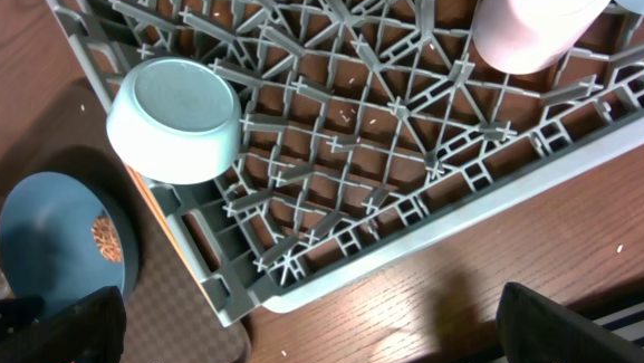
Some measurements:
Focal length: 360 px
Along the viewing direction, how far away is the point at (54, 140)? Approx. 0.466 m
Figure out the depth difference between the point at (249, 259) and the closer point at (474, 171) Approx. 0.058 m
Which has the larger distance to the camera, the point at (505, 133) or the point at (55, 199)? The point at (55, 199)
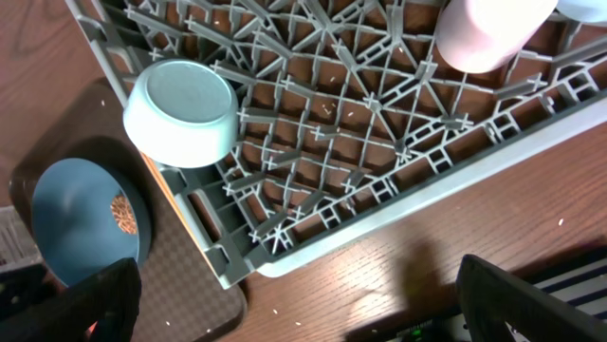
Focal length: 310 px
Along the viewing direction, how far away is the point at (231, 47)? Approx. 0.365 m
Which has the larger distance to the camera, the point at (324, 71) or the point at (74, 25)? The point at (74, 25)
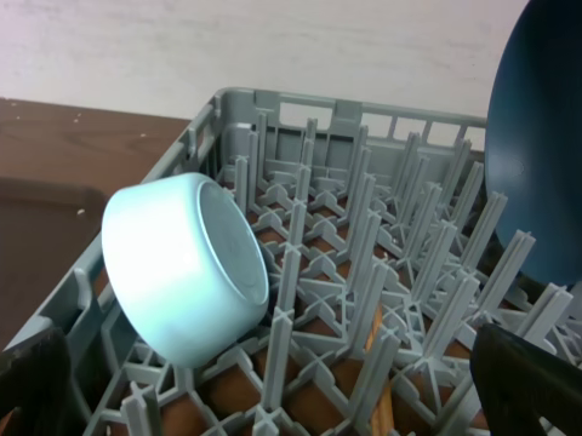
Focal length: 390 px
Along the viewing direction, how far away is the point at (210, 165)? Approx. 0.416 m
Which has the larger distance to the camera, the point at (9, 274) or the point at (169, 296)? The point at (9, 274)
